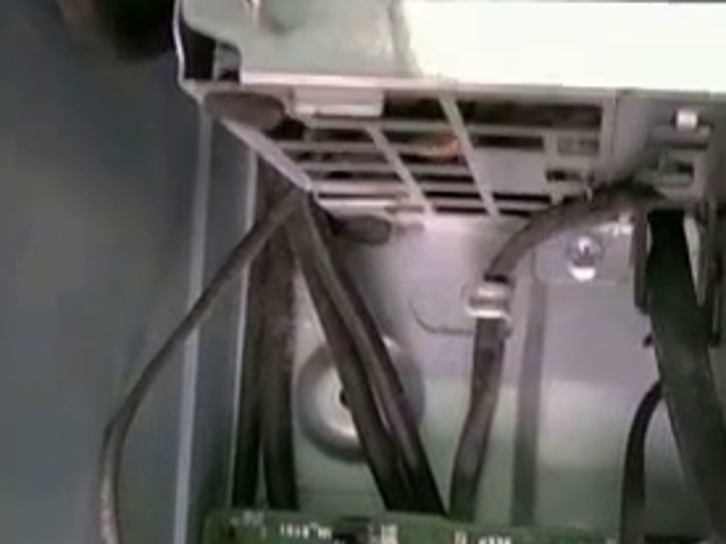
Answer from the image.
Find the depth of the point at [224, 516].
Answer:
21.3 centimeters
Distance of the point at [564, 348] from the lens?
Answer:
21.7 centimeters
what's the real distance the point at [224, 516] to the point at [22, 98]
Answer:
9.6 centimeters
How far is the point at [456, 448] from where the picture was taken?
Answer:
22.1 centimeters
At what distance from the camera does the point at [398, 327] appear?
Answer:
22.8 centimeters
Could you work out the distance between the point at [456, 448] and the point at [282, 90]?
Answer:
10.3 centimeters
Quick sanity check: the point at [685, 164] more than 30 centimeters out from the camera?
Answer:
No
